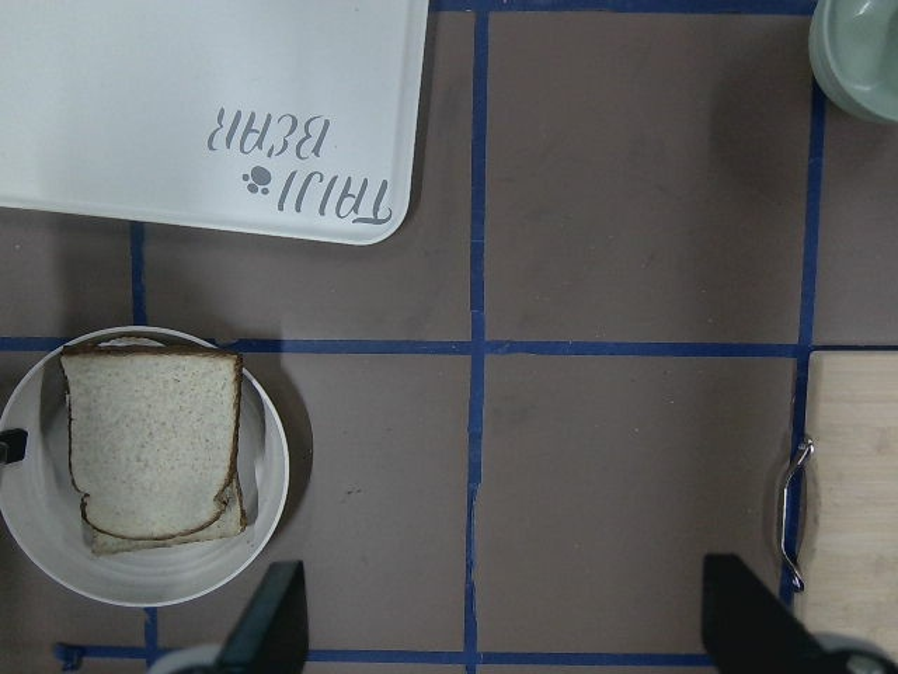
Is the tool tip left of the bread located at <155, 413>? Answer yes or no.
No.
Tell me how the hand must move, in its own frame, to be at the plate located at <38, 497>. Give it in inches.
12.4 inches to the left, 3.4 inches down and 12.0 inches forward.
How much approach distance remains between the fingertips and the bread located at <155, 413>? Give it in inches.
Around 11.1 inches.
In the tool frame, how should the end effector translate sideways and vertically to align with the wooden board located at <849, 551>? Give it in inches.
11.0 inches to the right and 5.1 inches down.
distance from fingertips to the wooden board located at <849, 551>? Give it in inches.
Around 17.0 inches.
